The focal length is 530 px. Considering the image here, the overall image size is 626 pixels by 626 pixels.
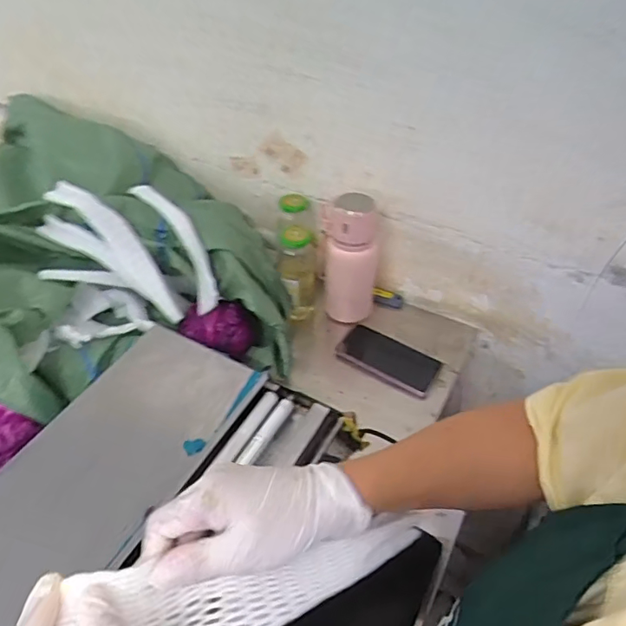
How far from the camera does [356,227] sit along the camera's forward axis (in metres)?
0.748

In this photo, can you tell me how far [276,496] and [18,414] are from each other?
43.4 centimetres

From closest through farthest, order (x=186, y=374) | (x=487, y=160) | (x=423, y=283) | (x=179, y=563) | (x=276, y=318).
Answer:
(x=179, y=563), (x=186, y=374), (x=487, y=160), (x=276, y=318), (x=423, y=283)

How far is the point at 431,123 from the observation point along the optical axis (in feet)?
2.228

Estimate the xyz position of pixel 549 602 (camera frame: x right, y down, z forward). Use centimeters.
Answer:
(11.4, 14.0, 25.7)

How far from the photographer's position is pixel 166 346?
634mm

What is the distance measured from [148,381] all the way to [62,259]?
26.7 cm

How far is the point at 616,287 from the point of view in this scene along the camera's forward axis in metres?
0.721

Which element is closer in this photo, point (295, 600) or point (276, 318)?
point (295, 600)

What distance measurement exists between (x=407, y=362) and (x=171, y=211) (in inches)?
16.44

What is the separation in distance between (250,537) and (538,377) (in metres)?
0.697

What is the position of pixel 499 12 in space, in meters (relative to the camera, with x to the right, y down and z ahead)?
(0.177, -0.285, 0.504)

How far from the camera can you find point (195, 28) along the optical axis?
2.352ft

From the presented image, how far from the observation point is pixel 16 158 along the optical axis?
91.4 centimetres

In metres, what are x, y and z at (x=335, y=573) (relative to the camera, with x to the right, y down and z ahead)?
(0.015, 0.173, 0.352)

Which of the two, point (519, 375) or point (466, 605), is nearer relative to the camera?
point (466, 605)

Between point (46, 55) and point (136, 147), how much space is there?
28.2 cm

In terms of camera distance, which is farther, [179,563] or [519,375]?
[519,375]

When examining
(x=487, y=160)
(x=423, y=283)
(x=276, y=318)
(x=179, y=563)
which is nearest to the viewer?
(x=179, y=563)

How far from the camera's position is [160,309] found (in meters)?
0.776

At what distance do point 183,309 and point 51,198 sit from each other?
232mm

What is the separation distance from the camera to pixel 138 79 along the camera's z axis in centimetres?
86.0

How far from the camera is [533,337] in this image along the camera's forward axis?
83.6cm
